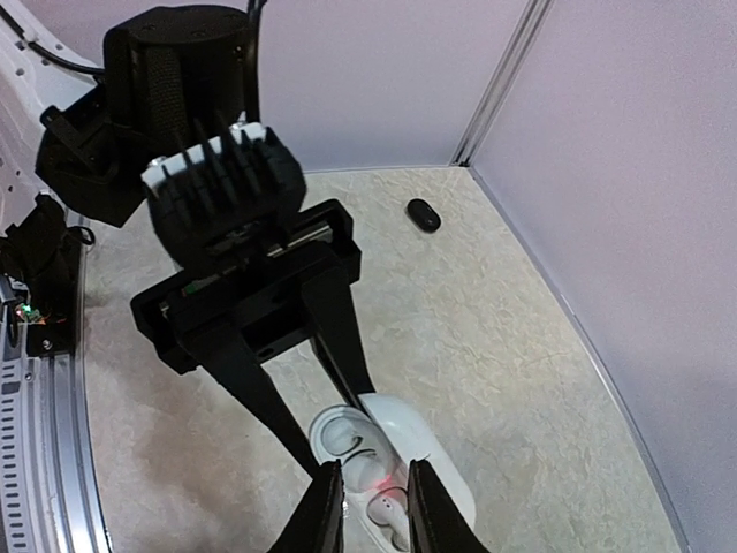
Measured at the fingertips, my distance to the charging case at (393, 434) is two centimetres.
